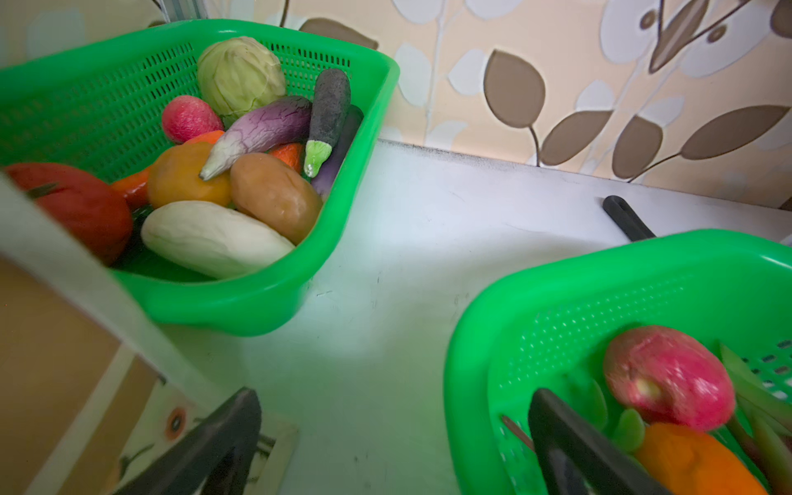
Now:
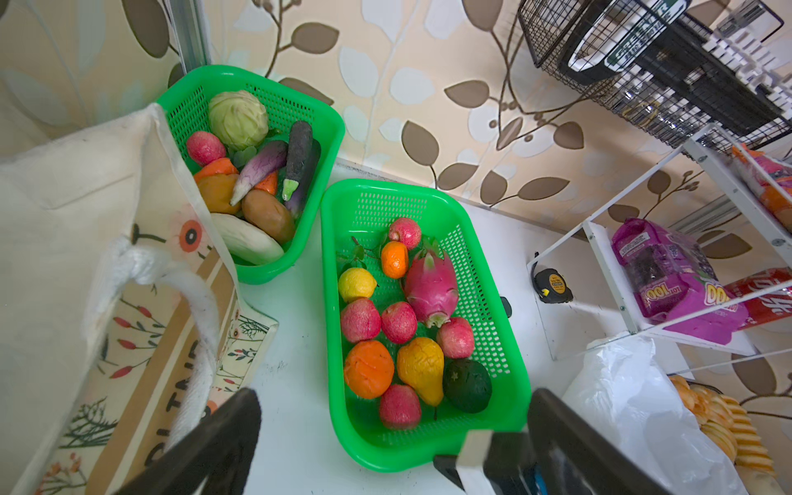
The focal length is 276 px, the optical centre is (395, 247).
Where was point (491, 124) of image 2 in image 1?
[645, 21]
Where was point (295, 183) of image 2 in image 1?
[325, 147]
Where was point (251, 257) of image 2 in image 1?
[238, 275]
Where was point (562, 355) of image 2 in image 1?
out of view
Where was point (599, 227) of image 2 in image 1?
out of view
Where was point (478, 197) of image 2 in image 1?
[609, 168]
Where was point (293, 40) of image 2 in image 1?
out of view
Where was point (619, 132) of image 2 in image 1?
out of view
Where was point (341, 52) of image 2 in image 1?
out of view
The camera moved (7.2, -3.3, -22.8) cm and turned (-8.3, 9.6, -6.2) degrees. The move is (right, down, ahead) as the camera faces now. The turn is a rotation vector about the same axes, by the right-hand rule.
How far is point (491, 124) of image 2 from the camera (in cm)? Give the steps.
In image 1: (645, 21)
Lens distortion: small, but non-square pixels can throw off triangulation
Estimated depth: about 56.5 cm
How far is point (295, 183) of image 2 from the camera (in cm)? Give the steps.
In image 1: (325, 147)
Lens distortion: small
With the camera's turn undone = (325, 147) rotated by (8.3, -9.6, 6.2) degrees = (281, 80)
Shift in y = 80 - 183 = -103 px
Pixels from centre = 80 - 247 = -167 px
Depth = (focal length * move down - pixels from centre * move ahead) / shift = (276 * (-3.3) - (-167) * (-22.8)) / (-103) = (-910.8 - 3807.6) / (-103) = -4718.4 / (-103) = 45.8 cm
